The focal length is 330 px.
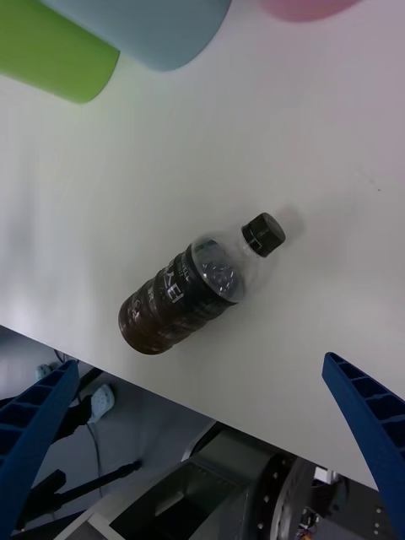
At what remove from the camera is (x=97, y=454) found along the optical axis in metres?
1.850

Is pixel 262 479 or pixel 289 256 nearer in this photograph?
pixel 289 256

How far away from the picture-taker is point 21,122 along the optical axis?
58.6 cm

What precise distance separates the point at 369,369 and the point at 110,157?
0.388m

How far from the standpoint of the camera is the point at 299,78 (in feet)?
0.948

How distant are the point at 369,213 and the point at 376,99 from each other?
3.48 inches

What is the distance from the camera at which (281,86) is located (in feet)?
0.980

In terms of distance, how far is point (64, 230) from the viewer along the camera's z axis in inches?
20.05

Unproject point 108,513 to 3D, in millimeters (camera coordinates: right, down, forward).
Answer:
(-112, 300, 407)

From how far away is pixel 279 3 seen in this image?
289 millimetres

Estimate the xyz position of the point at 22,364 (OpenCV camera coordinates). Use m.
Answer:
(-1.212, 0.635, 2.259)

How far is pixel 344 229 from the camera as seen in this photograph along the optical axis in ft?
0.886

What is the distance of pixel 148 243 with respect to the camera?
1.323 ft

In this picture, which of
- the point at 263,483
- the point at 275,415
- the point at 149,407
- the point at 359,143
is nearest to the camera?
the point at 359,143

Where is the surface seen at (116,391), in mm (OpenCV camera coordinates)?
(-432, 624, 1740)

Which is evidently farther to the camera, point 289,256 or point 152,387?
point 152,387

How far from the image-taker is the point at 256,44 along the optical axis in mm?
312

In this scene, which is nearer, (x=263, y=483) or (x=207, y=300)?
(x=207, y=300)

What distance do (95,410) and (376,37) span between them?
6.221 ft

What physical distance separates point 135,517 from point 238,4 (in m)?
0.606

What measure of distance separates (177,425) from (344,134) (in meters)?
1.491

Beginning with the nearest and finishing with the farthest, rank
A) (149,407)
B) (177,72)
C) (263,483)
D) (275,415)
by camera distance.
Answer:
(275,415) < (177,72) < (263,483) < (149,407)

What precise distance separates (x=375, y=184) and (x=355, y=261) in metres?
0.062
